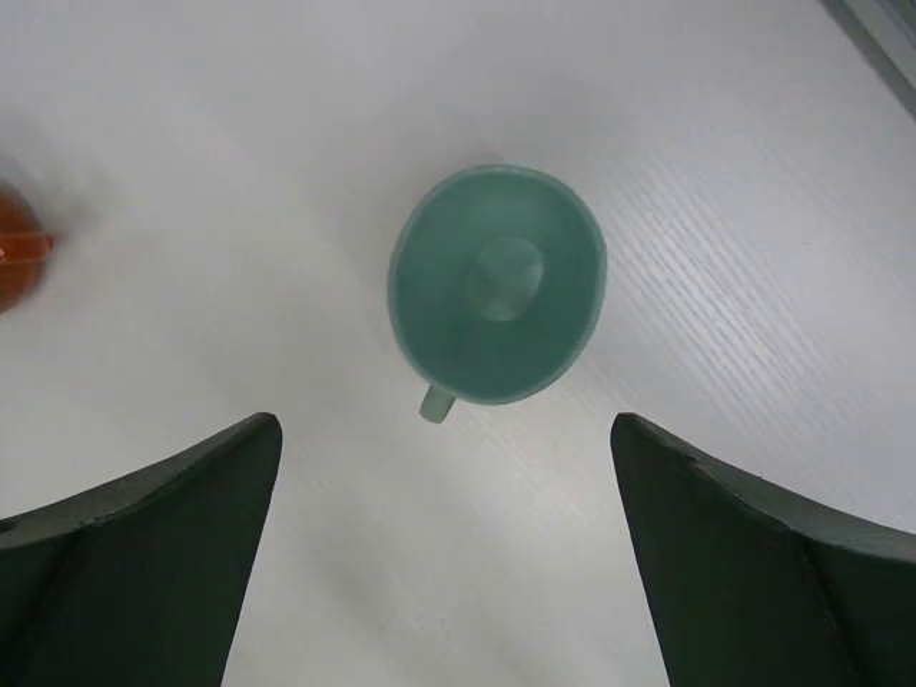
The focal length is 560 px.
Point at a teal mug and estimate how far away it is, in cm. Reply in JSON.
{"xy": [497, 261], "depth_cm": 27.5}
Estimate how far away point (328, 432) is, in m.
0.31
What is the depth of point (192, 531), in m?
0.10
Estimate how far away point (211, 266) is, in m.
0.31
